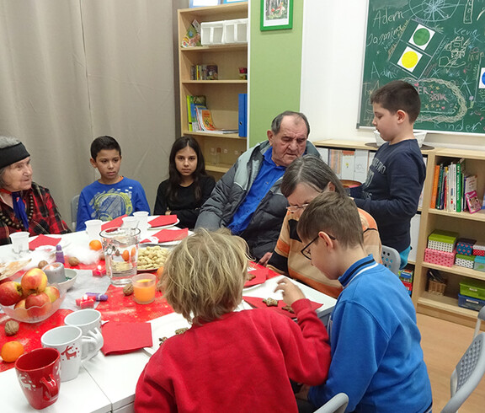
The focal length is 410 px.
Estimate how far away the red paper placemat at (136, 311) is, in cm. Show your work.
Endpoints: (98, 303), (172, 312)
True span ≈ 23.9 cm
Span in pixels = √((172 − 98)² + (312 − 303)²) = 75 px
Distance = focal length × true span / span in pixels = 410 × 23.9 / 75 = 130.7 cm
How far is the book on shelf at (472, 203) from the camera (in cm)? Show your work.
Endpoints: (470, 191), (476, 212)
True span ≈ 14.5 cm
Span in pixels = √((476 − 470)² + (212 − 191)²) = 22 px
Distance = focal length × true span / span in pixels = 410 × 14.5 / 22 = 270.2 cm
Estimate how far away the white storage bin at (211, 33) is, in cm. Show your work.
Endpoints: (212, 21), (212, 45)
True span ≈ 19.6 cm
Span in pixels = 45 − 21 = 24 px
Distance = focal length × true span / span in pixels = 410 × 19.6 / 24 = 334.8 cm
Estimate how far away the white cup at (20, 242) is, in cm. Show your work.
Endpoints: (20, 231), (20, 255)
True span ≈ 10.3 cm
Span in pixels = 255 − 231 = 24 px
Distance = focal length × true span / span in pixels = 410 × 10.3 / 24 = 176.0 cm
